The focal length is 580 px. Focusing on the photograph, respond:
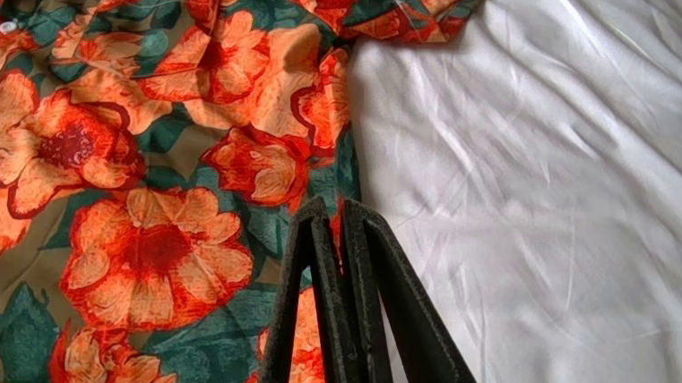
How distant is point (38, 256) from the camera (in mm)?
312

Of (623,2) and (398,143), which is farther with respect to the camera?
(623,2)

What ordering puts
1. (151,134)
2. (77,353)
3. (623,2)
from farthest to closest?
(623,2)
(151,134)
(77,353)

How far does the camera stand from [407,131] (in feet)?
1.26

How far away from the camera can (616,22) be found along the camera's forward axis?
0.46m

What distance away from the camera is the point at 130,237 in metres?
0.32

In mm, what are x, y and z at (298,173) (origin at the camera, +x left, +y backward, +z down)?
(26, -356, -11)

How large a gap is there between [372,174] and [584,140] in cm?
13.9

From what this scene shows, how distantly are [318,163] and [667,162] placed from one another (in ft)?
0.70

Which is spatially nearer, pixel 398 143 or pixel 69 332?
pixel 69 332

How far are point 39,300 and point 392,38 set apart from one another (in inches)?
11.42

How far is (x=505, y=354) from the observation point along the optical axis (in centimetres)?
29.2

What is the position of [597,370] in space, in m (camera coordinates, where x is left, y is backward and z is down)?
(-0.127, -0.290, 0.089)

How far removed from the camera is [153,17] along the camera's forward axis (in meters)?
0.45

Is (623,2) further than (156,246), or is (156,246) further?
(623,2)

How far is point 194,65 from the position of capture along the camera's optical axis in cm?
41.5

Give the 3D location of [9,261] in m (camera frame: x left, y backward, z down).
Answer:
(0.187, -0.309, 0.039)

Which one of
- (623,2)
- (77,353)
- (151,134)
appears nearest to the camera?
(77,353)

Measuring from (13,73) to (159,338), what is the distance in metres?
0.23

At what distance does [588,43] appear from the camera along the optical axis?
17.53 inches

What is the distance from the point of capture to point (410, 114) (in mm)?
393

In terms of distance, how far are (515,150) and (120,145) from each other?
9.78 inches
